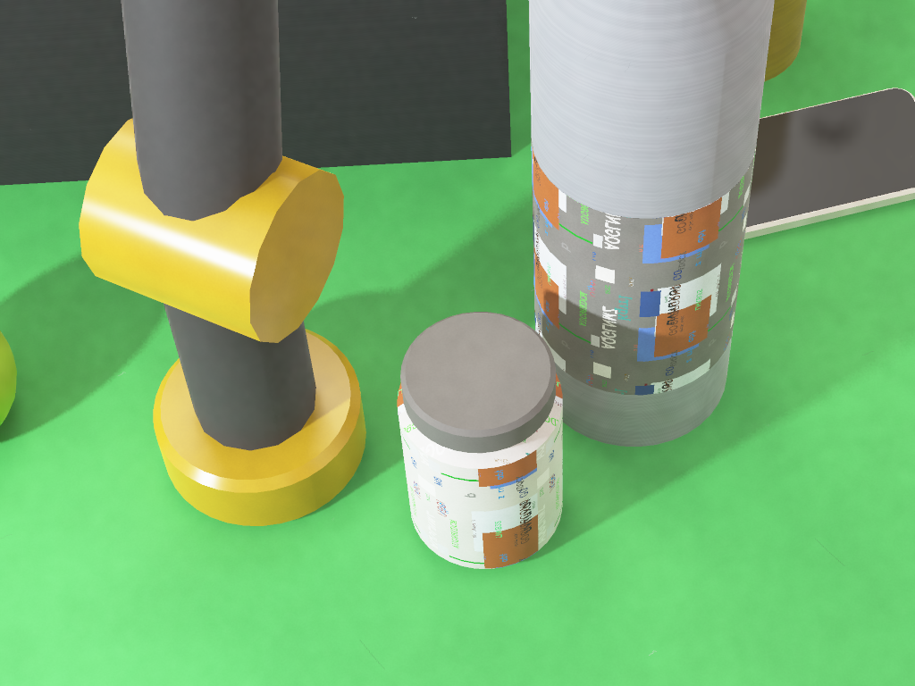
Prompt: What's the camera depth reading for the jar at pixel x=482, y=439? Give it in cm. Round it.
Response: about 68 cm

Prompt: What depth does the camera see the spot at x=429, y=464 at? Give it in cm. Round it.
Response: about 70 cm

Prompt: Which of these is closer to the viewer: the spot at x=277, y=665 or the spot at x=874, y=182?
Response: the spot at x=277, y=665

